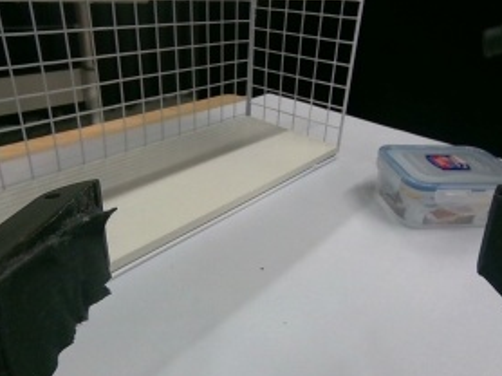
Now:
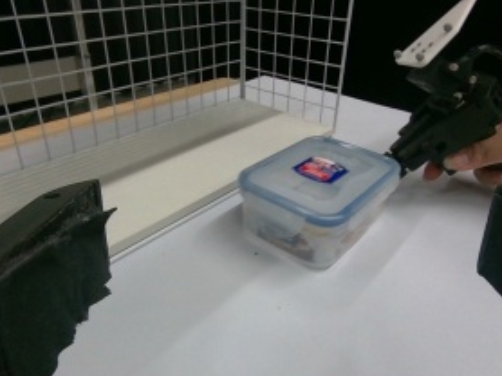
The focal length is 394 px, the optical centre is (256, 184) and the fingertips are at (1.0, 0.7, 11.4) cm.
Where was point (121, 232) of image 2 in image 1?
[130, 244]
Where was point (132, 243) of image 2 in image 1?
[140, 255]
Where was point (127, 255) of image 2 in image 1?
[135, 267]
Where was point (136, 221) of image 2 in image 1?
[144, 233]
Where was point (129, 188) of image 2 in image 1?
[137, 201]
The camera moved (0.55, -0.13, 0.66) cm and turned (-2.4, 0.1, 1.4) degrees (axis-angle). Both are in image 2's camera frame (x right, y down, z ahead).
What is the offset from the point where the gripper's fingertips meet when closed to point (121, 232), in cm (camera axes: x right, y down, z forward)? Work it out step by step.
In image 1: (130, 244)
Lens distortion: small
Corrected for the turn = (130, 244) rotated by (2.4, -0.1, -1.4) degrees = (131, 230)
Shift in x = 131 − 121 = 10 px
Pixels from centre = 131 − 256 = -125 px
Depth = (focal length × move right − pixels from centre × move ahead) ÷ shift = (394 × 0.55 − (-125) × 0.66) ÷ 10 = (216.7 − (-82.5)) ÷ 10 = 299.2 ÷ 10 = 29.9 cm
Right of the camera = (x − centre x) × depth ÷ focal length = (121 − 256) × 29.9 ÷ 394 = -10.2 cm
Down from the camera = (y − centre y) × depth ÷ focal length = (232 − 184) × 29.9 ÷ 394 = 3.6 cm
Offset = (right, down, depth) − fingertips = (-10.2, 3.6, 29.9) − (1.0, 0.7, 11.4) = (-11.2, 2.9, 18.5) cm
Would the fingertips close on that exact spot? no
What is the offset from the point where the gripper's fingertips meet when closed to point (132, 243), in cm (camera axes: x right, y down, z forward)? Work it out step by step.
In image 1: (140, 255)
Lens distortion: small
Corrected for the turn = (140, 255) rotated by (2.4, -0.1, -1.4) degrees = (142, 241)
Shift in x = 142 − 132 = 10 px
Pixels from centre = 142 − 256 = -114 px
Depth = (focal length × move right − pixels from centre × move ahead) ÷ shift = (394 × 0.55 − (-114) × 0.66) ÷ 10 = (216.7 − (-75.24)) ÷ 10 = 291.94 ÷ 10 = 29.2 cm
Right of the camera = (x − centre x) × depth ÷ focal length = (132 − 256) × 29.2 ÷ 394 = -9.2 cm
Down from the camera = (y − centre y) × depth ÷ focal length = (243 − 184) × 29.2 ÷ 394 = 4.4 cm
Offset = (right, down, depth) − fingertips = (-9.2, 4.4, 29.2) − (1.0, 0.7, 11.4) = (-10.2, 3.7, 17.8) cm
Would the fingertips close on that exact spot? no
